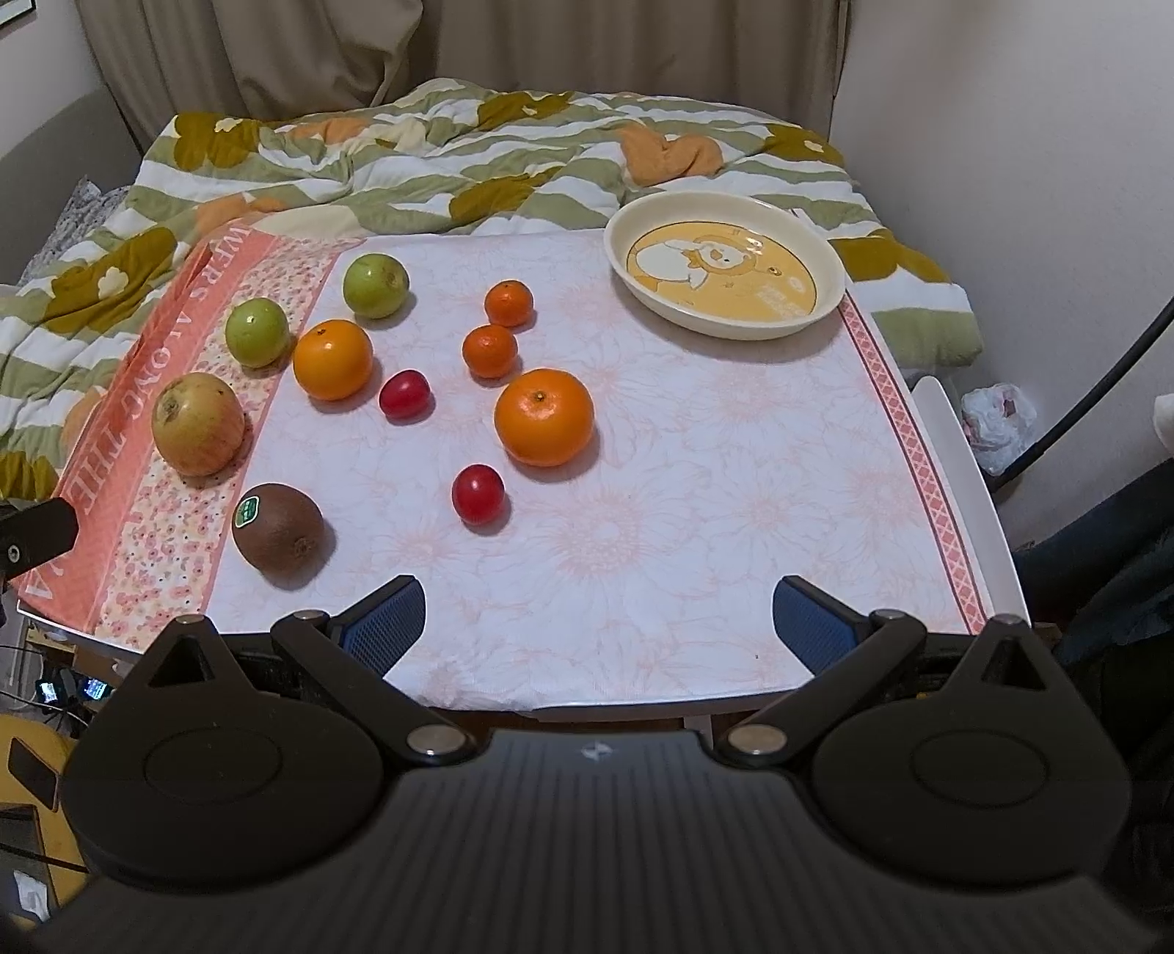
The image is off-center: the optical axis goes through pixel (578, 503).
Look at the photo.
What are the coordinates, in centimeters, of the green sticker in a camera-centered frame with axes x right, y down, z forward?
(-19.2, 3.4, 25.8)

